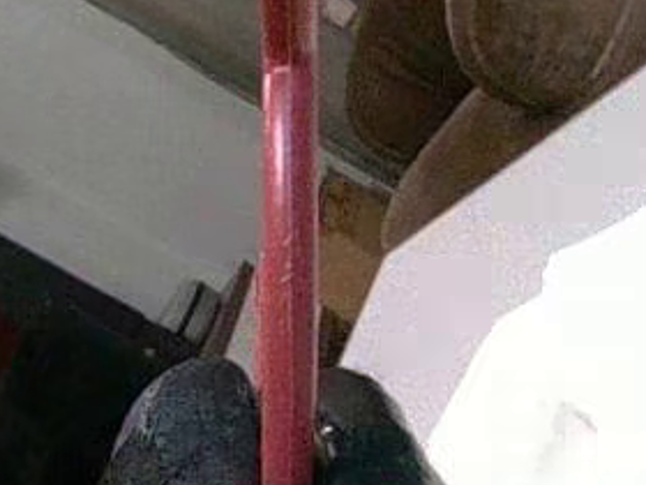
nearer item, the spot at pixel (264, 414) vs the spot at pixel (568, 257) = spot at pixel (264, 414)
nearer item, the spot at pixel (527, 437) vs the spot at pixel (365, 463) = spot at pixel (365, 463)
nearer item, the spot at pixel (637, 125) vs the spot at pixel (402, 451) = spot at pixel (402, 451)
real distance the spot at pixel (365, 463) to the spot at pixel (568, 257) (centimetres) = 34.8
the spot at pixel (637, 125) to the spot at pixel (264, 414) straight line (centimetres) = 44.7
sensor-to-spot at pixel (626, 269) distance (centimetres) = 35.7
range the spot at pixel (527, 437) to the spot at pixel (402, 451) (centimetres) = 29.3
